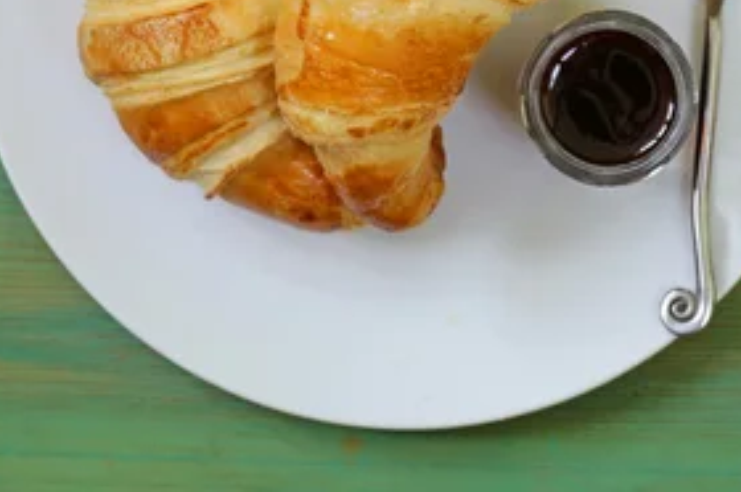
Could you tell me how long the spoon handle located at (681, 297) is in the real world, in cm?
9.3
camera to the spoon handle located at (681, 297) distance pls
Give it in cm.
67.6
